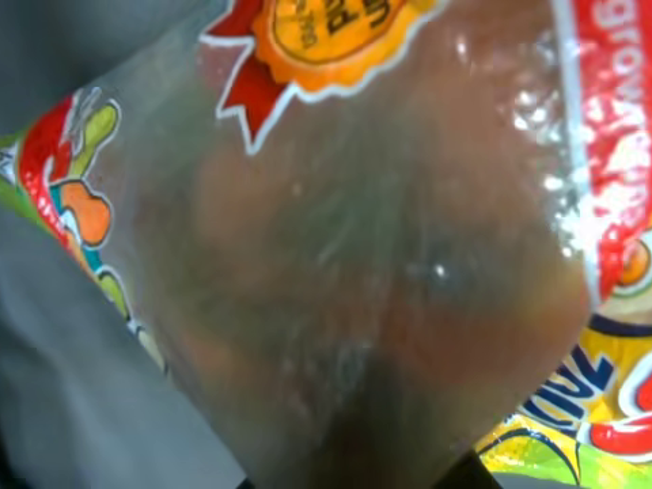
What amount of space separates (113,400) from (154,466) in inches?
1.02

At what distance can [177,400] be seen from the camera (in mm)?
129

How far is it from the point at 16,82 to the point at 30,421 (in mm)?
92

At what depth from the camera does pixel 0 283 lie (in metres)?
0.117

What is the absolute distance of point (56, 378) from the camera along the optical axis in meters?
0.127

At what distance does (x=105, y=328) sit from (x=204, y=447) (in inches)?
1.84

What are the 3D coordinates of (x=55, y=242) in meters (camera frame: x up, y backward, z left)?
(0.001, -0.112, 0.065)

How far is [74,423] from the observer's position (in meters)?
0.132

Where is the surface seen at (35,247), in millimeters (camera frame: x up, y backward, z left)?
(-1, -113, 70)

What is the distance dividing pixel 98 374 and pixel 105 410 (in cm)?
1.3

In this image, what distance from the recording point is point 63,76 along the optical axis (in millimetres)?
102

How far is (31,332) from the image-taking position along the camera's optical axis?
12.1cm

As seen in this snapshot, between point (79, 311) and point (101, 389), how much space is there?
0.081ft

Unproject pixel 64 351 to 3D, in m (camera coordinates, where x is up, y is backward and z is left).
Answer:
(-0.029, -0.124, 0.070)

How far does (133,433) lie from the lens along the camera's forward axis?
133 mm

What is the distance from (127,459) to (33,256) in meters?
0.067

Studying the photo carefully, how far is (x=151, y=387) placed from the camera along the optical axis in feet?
0.419

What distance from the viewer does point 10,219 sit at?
0.111 meters
